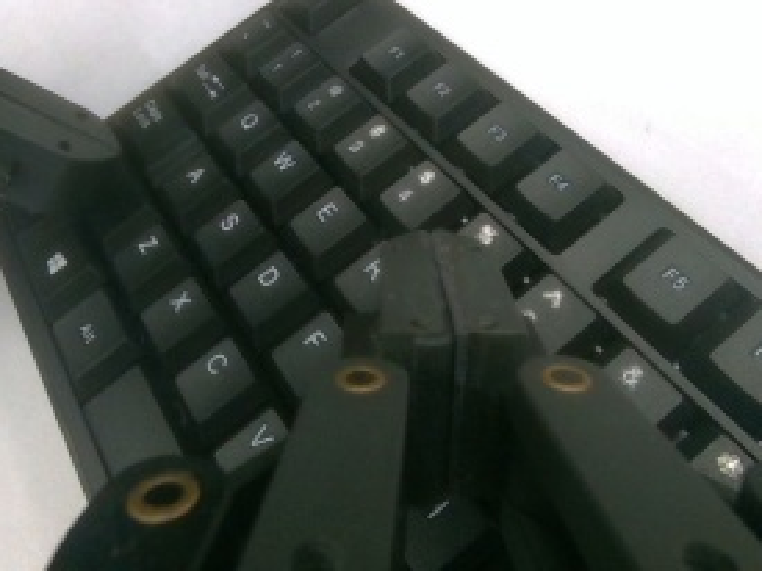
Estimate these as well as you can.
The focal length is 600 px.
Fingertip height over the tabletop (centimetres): 3.0
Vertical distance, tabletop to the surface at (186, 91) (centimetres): 2.0
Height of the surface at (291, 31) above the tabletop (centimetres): 1.9
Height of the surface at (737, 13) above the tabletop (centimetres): 0.0
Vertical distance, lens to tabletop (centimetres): 13.0
